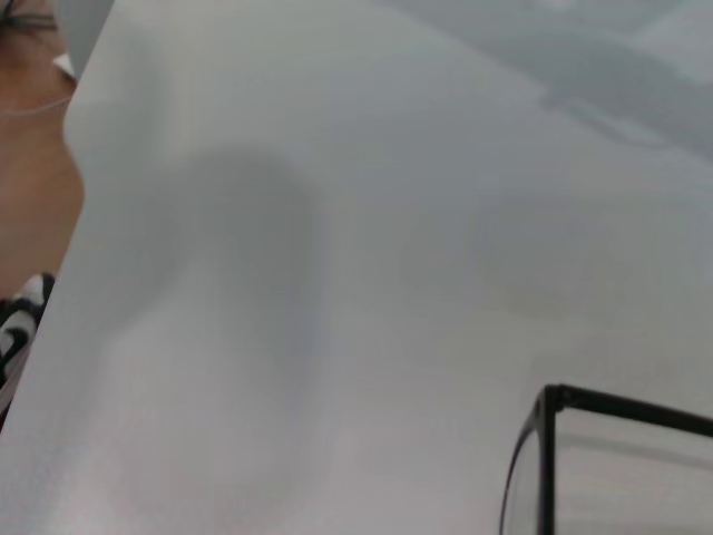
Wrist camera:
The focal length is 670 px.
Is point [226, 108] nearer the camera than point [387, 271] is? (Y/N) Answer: N.
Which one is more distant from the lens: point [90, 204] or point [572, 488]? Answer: point [90, 204]
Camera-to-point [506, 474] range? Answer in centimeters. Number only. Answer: 24.8
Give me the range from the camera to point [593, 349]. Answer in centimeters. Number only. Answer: 28.0
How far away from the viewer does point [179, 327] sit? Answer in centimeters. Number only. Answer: 27.2
